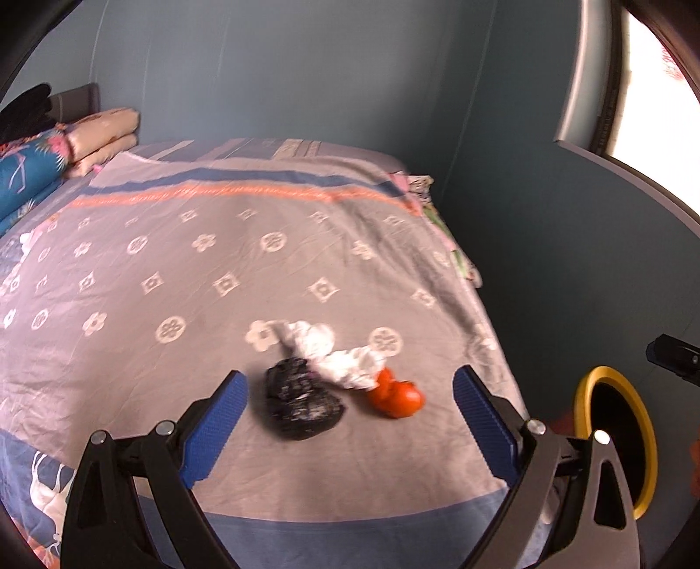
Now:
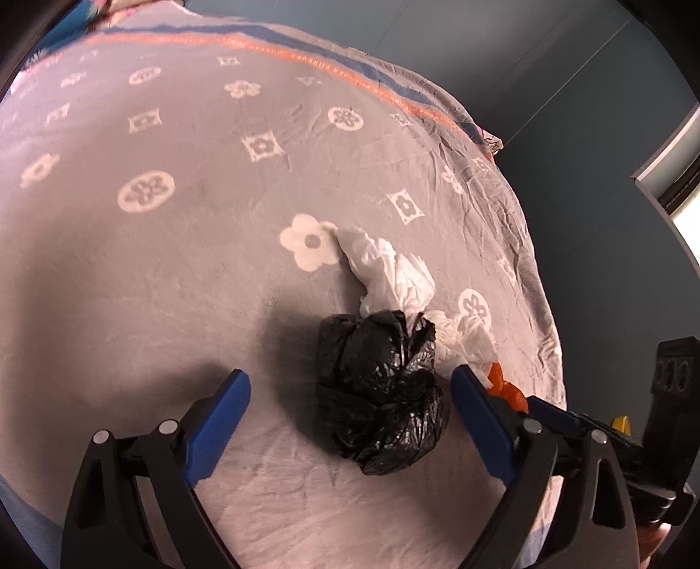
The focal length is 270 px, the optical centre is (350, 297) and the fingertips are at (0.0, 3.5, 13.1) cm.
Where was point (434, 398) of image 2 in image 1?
[324, 396]
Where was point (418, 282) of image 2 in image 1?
[320, 339]
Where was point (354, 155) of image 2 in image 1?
[282, 268]
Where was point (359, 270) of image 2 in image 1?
[287, 343]
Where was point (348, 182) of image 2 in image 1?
[281, 289]
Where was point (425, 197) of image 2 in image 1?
[339, 275]
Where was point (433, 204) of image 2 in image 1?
[346, 277]
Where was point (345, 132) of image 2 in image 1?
[274, 253]
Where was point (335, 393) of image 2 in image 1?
[271, 401]
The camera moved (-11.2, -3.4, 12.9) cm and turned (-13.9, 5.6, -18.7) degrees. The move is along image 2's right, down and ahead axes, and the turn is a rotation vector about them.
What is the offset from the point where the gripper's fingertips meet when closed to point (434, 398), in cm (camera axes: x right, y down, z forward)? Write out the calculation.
Same point in image 1: (324, 396)
Lens distortion: too large to triangulate
Depth: about 11.1 cm
Right of the camera: about 3.8 cm
Down from the camera: about 4.5 cm
Offset = (right, down, depth) - fingertips = (3.8, 4.5, 11.1) - (0.0, 3.5, 13.1) = (3.8, 1.0, -2.0) cm
If I closed now, would that point be between the fingertips? maybe
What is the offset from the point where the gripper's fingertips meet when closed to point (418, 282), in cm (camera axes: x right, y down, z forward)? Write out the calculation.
Same point in image 1: (320, 339)
Lens distortion: small
Corrected for the turn = (320, 339) rotated by (13.9, -5.6, 18.7) degrees = (292, 258)
Disparity in x = 292 - 418 = -126 px
Pixels from centre = 292 - 350 = -58 px
Depth = (focal length * move right - pixels from centre * move ahead) / disparity = (270 * (-11.2) - (-58) * 12.9) / (-126) = (-3024 - (-748.2)) / (-126) = -2275.8 / (-126) = 18.1 cm
Right of the camera: about 4.7 cm
Down from the camera: about -1.1 cm
Offset = (right, down, depth) - fingertips = (4.7, -1.1, 18.1) - (0.0, 3.5, 13.1) = (4.7, -4.6, 5.0) cm
If I closed now, would that point be between the fingertips? no
